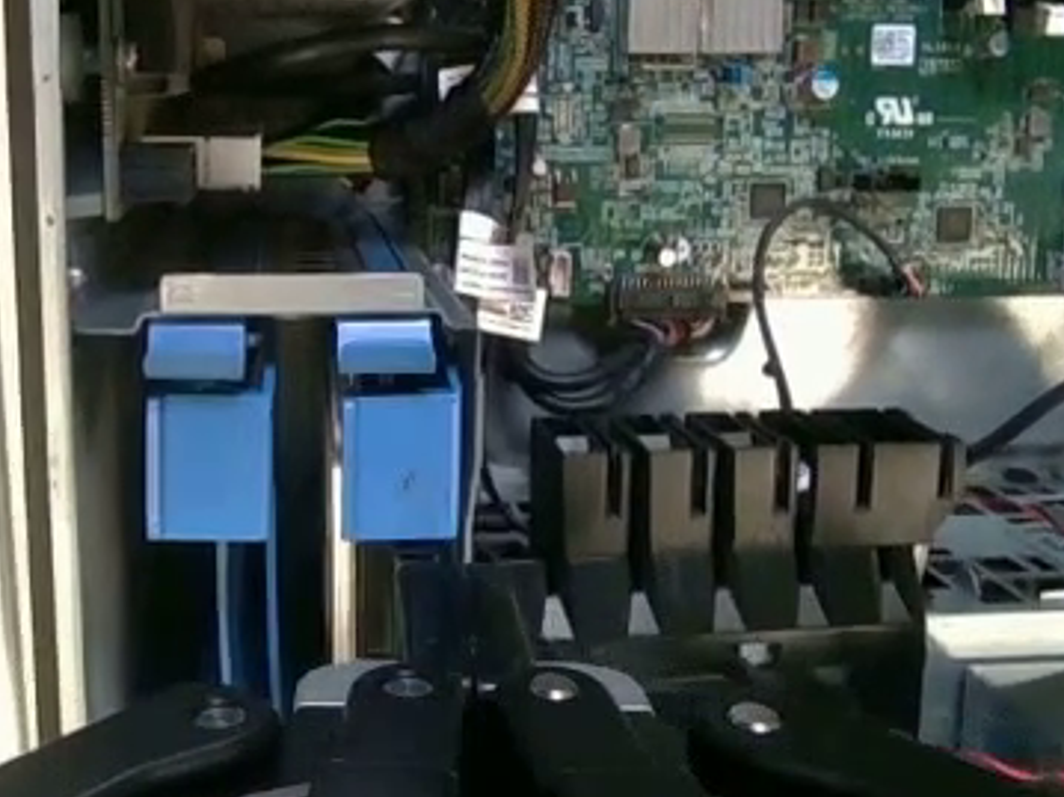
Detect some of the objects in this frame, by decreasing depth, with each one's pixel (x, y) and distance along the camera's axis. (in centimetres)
- blue plastic drive bracket: [401, 404]; 20.2 cm
- blue plastic drive bracket: [208, 407]; 20.0 cm

